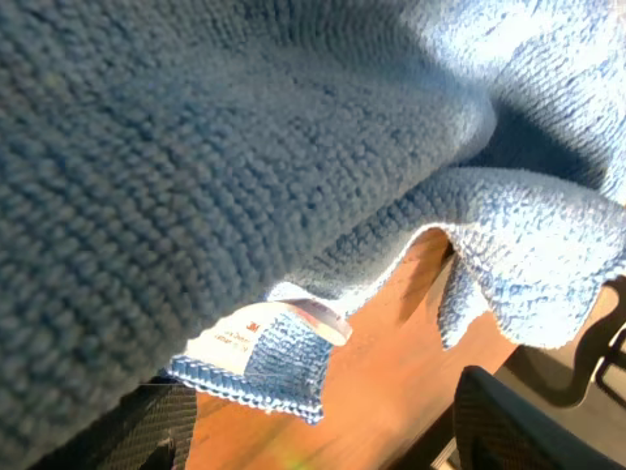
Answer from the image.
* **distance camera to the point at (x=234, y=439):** 132 millimetres
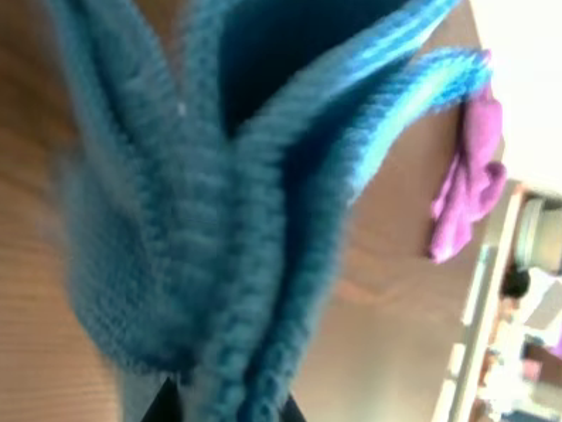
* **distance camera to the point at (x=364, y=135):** 93 millimetres
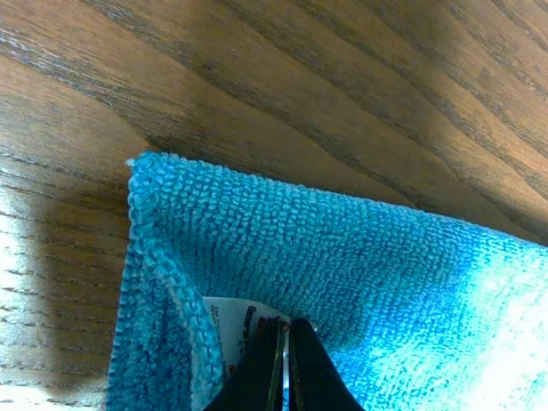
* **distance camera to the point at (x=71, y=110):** 74 millimetres
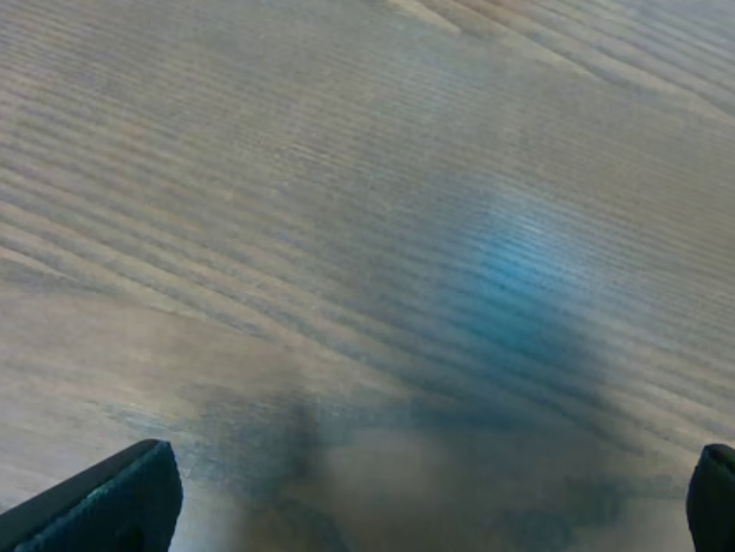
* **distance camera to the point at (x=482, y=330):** 199 millimetres
